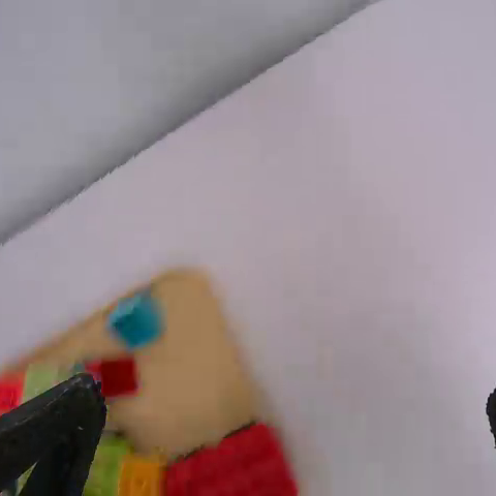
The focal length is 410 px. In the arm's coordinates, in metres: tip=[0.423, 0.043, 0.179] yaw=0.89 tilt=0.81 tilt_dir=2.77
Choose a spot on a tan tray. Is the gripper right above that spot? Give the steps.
Tan tray: at (195, 351)
Where the gripper would land: (387, 385)
Gap right in the image ~ -0.148 m
Gap up in the image ~ 0.027 m
Image right, in the arm's axes = (cos(yaw), sin(yaw)) = (cos(0.89), sin(0.89)) = (0.629, 0.777)
Image up, in the arm's axes = (-sin(yaw), cos(yaw)) = (-0.777, 0.629)
Move = gap right * image right + gap up * image up = -0.148 * (0.629, 0.777) + 0.027 * (-0.777, 0.629) = (-0.114, -0.098) m
Goal = tip + move = (0.423, 0.043) + (-0.114, -0.098) = (0.309, -0.055) m
Length of the move = sqrt((-0.114)**2 + (-0.098)**2) = 0.150 m
Lined up (within 0.02 m)? 0.150 >= 0.02, so no
